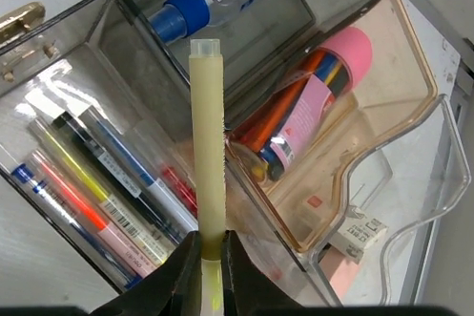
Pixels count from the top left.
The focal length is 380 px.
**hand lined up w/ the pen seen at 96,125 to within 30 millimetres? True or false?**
false

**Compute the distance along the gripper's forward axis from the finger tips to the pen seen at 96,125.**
8 centimetres along the approach axis.

